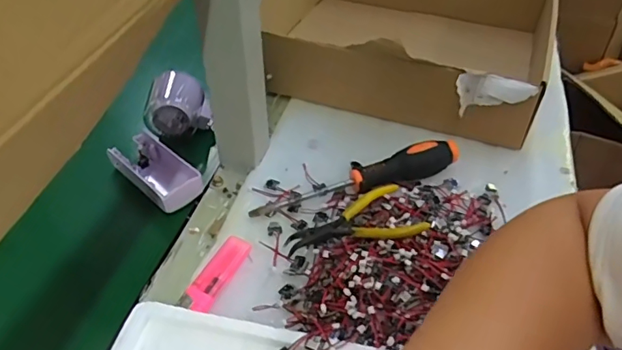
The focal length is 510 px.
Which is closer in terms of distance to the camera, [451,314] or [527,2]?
[451,314]

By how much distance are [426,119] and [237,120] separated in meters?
0.20

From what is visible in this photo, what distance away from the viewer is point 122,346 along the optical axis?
343 mm

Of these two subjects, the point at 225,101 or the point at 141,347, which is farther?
the point at 225,101

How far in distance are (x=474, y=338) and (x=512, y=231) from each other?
0.09 m

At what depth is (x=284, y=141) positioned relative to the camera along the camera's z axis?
0.52 meters

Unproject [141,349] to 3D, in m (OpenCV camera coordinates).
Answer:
(-0.114, 0.117, 0.342)

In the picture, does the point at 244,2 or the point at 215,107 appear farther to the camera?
the point at 215,107

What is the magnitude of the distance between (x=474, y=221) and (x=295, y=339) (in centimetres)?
19.6

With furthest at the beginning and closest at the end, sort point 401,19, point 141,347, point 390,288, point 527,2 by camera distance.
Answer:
point 401,19, point 527,2, point 390,288, point 141,347

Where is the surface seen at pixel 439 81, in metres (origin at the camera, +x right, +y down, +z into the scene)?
(0.124, -0.090, 0.489)

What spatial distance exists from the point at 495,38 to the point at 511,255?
0.49 m

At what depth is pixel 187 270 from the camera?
42.2cm

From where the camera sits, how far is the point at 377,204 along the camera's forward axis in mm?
456

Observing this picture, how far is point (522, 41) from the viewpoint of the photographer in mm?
701

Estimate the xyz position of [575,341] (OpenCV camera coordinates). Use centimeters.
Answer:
(13.8, 8.7, 26.6)

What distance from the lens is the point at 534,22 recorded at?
0.68 metres

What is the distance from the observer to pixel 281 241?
0.43m

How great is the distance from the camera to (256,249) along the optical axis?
1.397 feet

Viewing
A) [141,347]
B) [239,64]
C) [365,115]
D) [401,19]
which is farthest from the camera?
[401,19]

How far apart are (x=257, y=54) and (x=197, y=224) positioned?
15.8cm

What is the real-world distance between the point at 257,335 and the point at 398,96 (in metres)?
0.29

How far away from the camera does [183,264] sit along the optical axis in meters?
0.42
